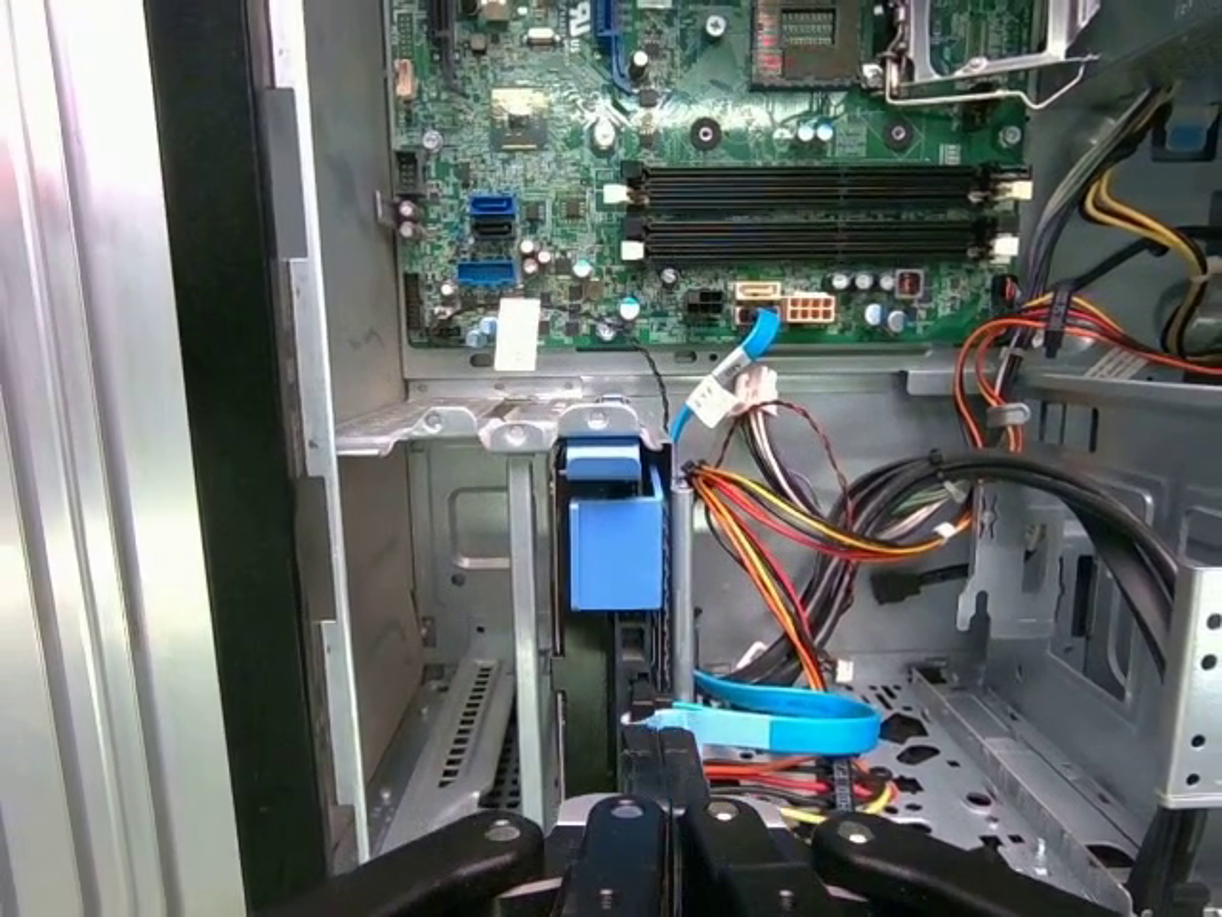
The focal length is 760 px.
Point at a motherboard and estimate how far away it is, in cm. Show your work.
Pixel: (646, 170)
Opposite edges: (398, 174), (1024, 174)
Span in pixels = 1024 - 398 = 626 px
Physical span ~ 23.4 cm
Distance from the camera = focal length * physical span / span in pixels = 760 * 23.4 / 626 = 28.4 cm
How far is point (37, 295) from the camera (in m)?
0.31
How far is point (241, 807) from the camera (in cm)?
16.3
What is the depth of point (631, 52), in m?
0.28
